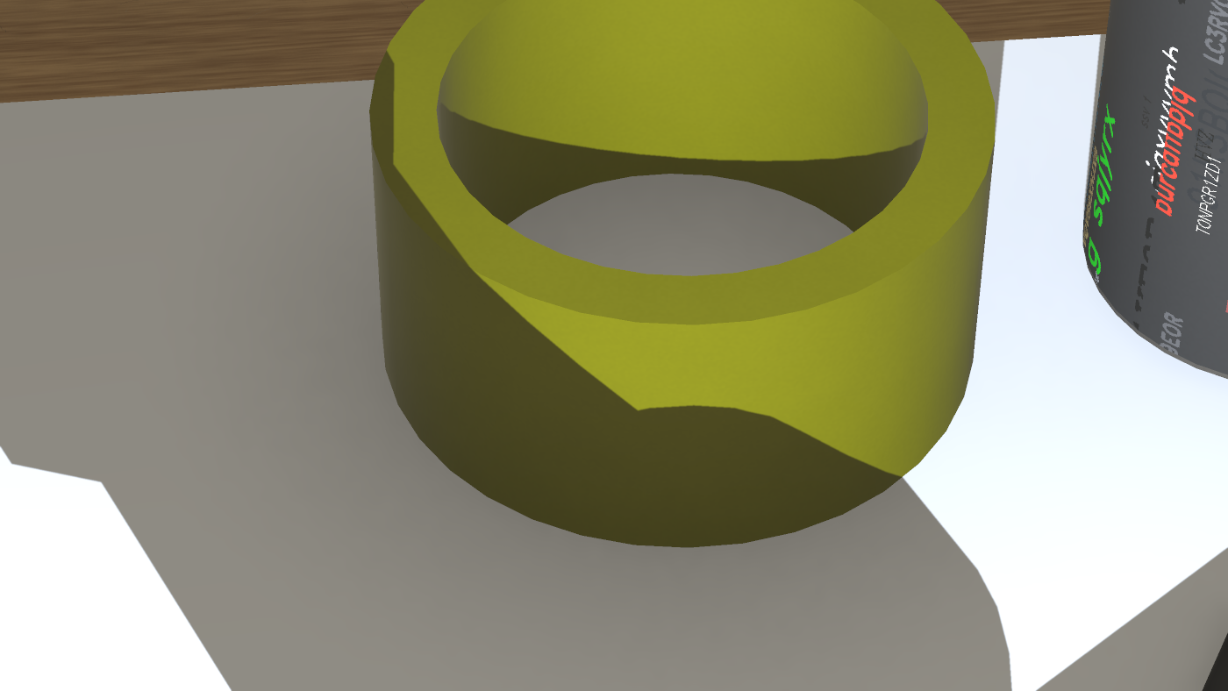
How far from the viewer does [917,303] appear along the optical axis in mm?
557

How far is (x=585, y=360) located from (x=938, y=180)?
62 mm

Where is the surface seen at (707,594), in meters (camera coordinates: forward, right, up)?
(0.565, 0.014, -0.038)

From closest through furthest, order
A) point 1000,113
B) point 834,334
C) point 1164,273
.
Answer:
point 834,334 < point 1164,273 < point 1000,113

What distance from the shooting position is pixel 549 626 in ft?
1.840

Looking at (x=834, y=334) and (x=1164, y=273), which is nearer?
(x=834, y=334)

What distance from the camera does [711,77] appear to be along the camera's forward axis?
618 mm

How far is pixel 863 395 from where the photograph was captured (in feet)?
1.841

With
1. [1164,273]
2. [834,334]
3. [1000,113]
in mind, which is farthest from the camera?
[1000,113]

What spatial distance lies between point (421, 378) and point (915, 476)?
0.079 m

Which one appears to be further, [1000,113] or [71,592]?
[1000,113]

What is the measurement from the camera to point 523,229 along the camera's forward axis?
624mm

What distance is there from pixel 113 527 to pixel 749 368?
10.5 cm

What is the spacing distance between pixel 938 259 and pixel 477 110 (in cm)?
8.7

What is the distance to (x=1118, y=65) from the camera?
1.896ft

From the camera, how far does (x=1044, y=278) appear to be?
616 millimetres

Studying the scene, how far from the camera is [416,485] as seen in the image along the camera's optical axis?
0.582 m

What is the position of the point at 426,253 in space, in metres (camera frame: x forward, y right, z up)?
(0.555, -0.028, 0.014)

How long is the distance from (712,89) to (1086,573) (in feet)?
0.356

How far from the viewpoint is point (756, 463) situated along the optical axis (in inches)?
22.09

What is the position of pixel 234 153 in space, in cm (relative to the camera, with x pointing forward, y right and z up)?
(63.7, -6.5, 3.3)

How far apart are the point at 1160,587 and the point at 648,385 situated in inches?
3.40

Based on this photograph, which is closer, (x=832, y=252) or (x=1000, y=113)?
(x=832, y=252)
